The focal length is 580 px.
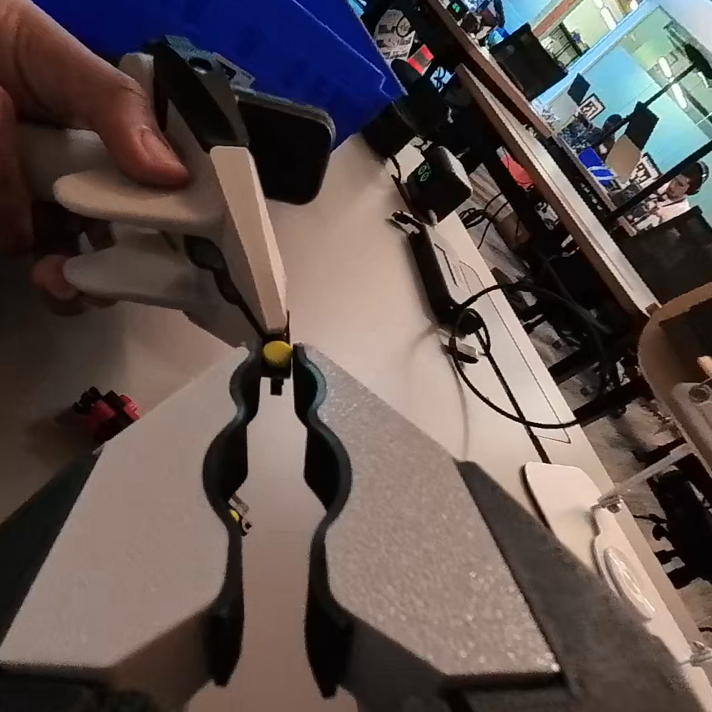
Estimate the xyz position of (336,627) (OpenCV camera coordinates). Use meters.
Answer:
(-0.003, 0.034, 0.069)

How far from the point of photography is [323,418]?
10.4 centimetres

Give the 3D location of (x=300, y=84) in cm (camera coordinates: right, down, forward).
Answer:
(-4.9, -20.6, 45.9)

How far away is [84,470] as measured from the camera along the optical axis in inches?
3.36

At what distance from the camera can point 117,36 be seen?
1.228 feet

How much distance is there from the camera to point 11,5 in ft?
0.59

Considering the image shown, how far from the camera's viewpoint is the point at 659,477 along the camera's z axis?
7.630 ft

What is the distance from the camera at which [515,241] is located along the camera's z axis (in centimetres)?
492.2

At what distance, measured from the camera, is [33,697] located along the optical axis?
0.178ft

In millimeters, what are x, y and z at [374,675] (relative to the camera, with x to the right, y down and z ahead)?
(2, 39, 68)

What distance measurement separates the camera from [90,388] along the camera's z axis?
20.4cm

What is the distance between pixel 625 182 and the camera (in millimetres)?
4681
